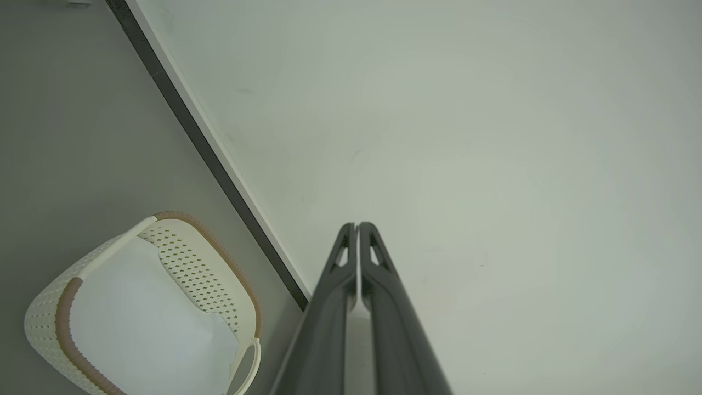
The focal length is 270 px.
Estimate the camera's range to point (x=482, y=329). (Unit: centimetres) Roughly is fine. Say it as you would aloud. eighty-six centimetres
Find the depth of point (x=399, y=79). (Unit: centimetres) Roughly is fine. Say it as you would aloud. fifty-two centimetres
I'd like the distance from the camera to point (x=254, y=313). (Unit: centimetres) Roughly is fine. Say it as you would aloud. fifty-one centimetres
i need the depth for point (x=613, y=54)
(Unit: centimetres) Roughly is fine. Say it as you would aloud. forty-five centimetres
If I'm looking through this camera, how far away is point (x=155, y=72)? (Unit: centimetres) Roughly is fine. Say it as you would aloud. fifty-six centimetres
